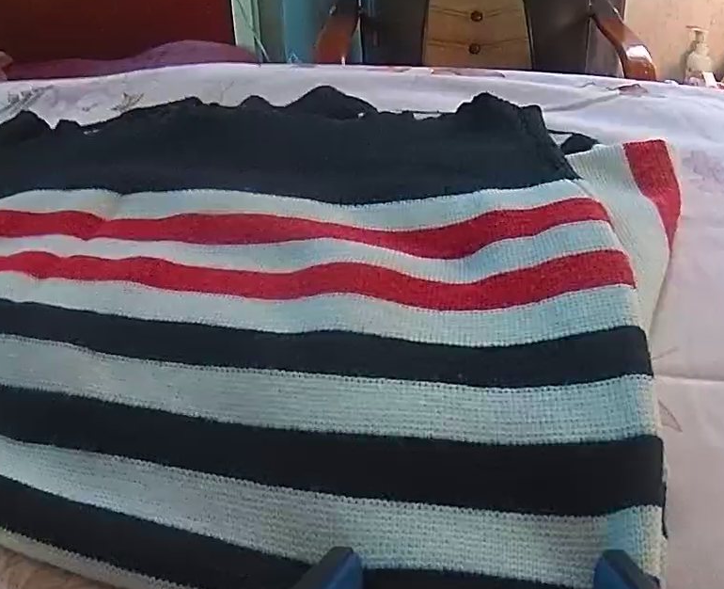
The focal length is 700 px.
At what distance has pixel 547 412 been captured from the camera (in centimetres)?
17.2

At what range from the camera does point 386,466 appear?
0.169m

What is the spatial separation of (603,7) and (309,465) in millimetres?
1308

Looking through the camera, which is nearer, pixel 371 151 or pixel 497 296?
pixel 497 296

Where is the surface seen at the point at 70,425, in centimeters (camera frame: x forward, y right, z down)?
(19.2, -8.7, 3.5)

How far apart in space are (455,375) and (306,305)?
0.056m

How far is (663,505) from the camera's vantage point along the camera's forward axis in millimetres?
145

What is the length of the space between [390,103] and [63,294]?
21.4cm

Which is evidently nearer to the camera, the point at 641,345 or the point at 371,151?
the point at 641,345

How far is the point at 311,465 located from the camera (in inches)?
6.77

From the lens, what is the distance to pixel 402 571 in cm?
14.5

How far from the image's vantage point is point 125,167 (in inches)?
13.32

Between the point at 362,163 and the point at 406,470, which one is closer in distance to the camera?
the point at 406,470

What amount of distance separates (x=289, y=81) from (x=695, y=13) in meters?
1.318

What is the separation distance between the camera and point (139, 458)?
0.180 m

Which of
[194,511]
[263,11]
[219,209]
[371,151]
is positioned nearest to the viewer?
[194,511]

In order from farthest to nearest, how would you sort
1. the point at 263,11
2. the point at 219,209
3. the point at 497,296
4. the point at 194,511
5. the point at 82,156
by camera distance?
the point at 263,11, the point at 82,156, the point at 219,209, the point at 497,296, the point at 194,511

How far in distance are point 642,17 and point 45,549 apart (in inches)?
62.91

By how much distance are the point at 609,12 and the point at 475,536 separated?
1300 mm

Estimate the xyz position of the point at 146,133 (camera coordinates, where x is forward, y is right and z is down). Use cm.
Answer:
(37.7, -12.3, -9.3)

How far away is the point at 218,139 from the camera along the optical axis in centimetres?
35.4

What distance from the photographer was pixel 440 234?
24.7cm

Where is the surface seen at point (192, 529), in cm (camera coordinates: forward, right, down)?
(16.1, -4.3, 5.5)
